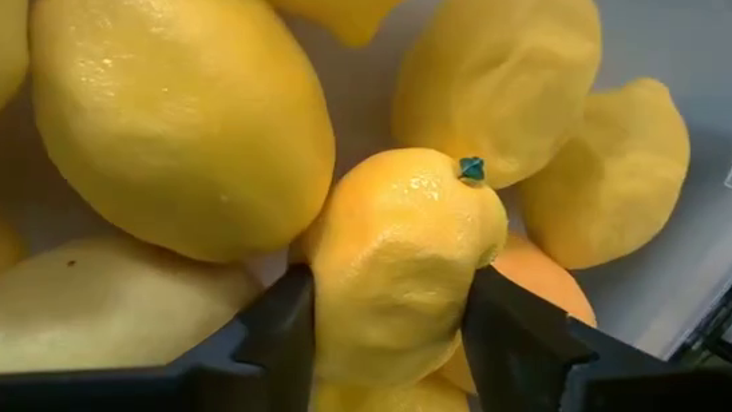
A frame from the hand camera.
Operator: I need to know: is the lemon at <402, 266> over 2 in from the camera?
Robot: yes
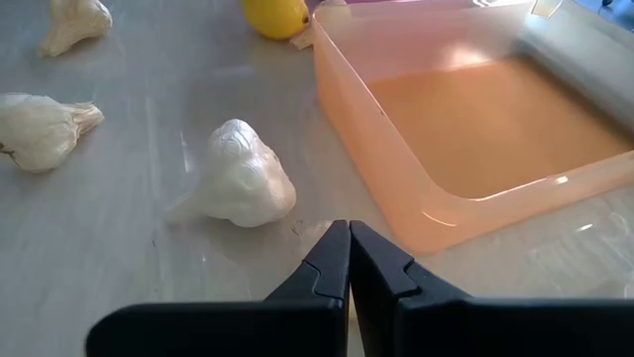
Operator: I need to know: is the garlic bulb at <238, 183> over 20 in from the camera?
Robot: no
